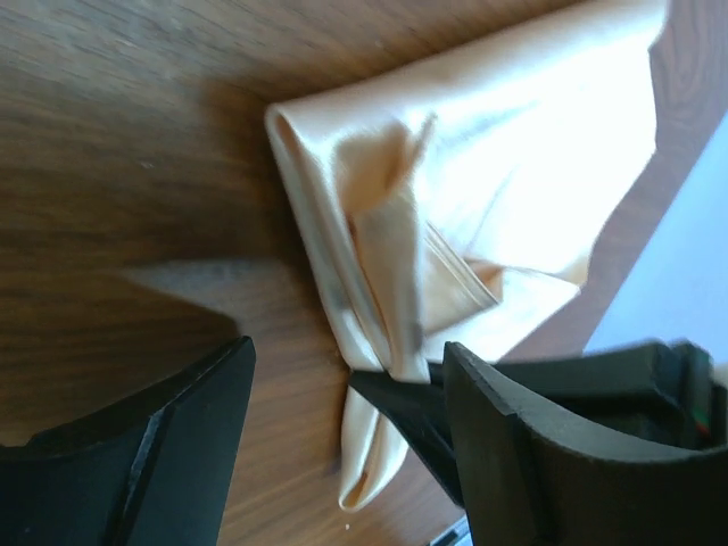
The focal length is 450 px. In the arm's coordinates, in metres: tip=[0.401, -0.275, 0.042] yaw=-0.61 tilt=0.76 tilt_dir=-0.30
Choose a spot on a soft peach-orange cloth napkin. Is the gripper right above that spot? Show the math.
Soft peach-orange cloth napkin: at (456, 181)
Going straight down, the gripper lands at: (297, 308)
Offset right in the image: about 0.073 m
Offset up in the image: about 0.034 m
Image right, in the arm's axes = (cos(yaw), sin(yaw)) = (cos(-0.61), sin(-0.61)) = (0.820, -0.573)
Image up, in the arm's axes = (-sin(yaw), cos(yaw)) = (0.573, 0.820)
Move = offset right * image right + offset up * image up = 0.073 * (0.820, -0.573) + 0.034 * (0.573, 0.820) = (0.079, -0.014) m
Target = tip + move = (0.401, -0.275) + (0.079, -0.014) = (0.480, -0.289) m
Distance to move = sqrt(0.079^2 + (-0.014)^2) = 0.080 m
Lined up (within 0.02 m)? 0.080 >= 0.02, so no
